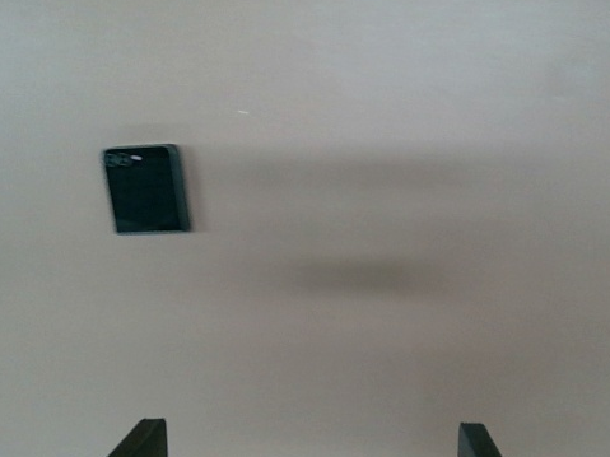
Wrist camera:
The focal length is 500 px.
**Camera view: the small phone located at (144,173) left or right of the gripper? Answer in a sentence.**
To grasp the small phone located at (144,173), the jaws have to slide left.

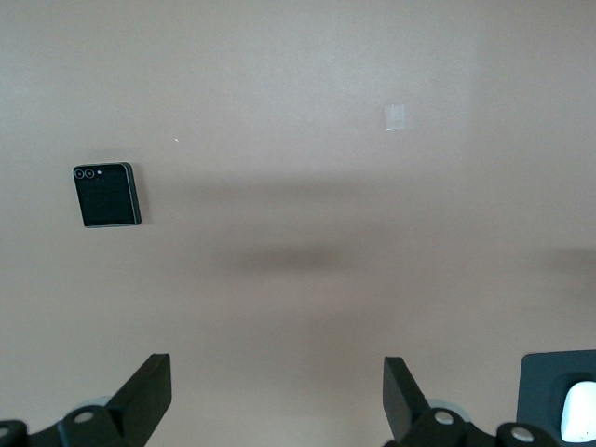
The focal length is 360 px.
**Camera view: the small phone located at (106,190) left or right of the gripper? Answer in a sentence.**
To grasp the small phone located at (106,190), the jaws have to slide left.

